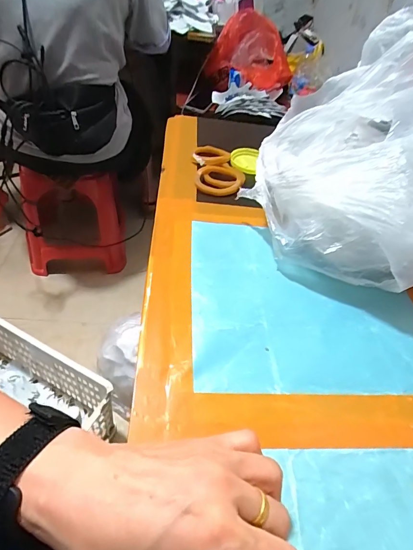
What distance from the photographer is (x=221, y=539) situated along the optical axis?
0.16 meters

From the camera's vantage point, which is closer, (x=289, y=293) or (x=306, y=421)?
(x=306, y=421)

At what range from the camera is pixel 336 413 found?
28.5 centimetres

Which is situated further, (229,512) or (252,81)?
(252,81)

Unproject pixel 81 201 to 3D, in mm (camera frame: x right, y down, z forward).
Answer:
(-461, -273, 1273)

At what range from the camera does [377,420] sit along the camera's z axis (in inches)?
11.28

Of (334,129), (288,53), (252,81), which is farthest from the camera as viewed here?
(288,53)

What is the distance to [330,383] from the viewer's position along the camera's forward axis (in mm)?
303

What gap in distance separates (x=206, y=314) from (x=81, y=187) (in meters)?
1.02

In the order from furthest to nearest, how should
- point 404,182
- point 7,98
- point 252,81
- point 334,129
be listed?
point 252,81, point 7,98, point 334,129, point 404,182

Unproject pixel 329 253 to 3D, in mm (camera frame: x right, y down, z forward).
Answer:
(123, -21, 347)

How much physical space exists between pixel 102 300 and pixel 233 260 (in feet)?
3.13

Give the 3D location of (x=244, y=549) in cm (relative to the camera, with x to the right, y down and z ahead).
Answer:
(1.7, 12.7, 16.1)

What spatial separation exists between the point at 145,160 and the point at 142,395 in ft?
4.09

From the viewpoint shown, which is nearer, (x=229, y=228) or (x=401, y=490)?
(x=401, y=490)

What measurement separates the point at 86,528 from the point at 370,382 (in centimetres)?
24.8

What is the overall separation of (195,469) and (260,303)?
0.20m

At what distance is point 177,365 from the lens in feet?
0.98

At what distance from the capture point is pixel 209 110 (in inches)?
47.75

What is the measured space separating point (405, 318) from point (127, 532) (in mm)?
327

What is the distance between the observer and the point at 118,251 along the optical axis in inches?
50.14

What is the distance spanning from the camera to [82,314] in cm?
120.1

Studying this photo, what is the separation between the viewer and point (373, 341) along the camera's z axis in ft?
1.12
